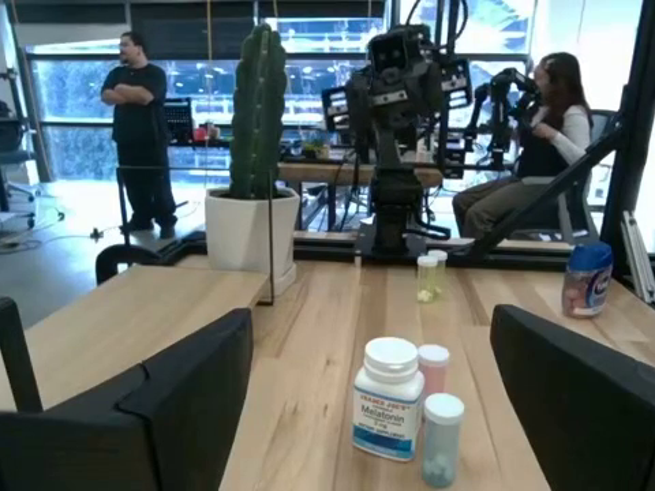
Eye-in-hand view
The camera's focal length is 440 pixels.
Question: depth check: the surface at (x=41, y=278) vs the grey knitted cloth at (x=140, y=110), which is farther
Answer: Grey knitted cloth not visible.

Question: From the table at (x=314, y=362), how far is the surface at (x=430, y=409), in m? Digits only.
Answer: 0.191

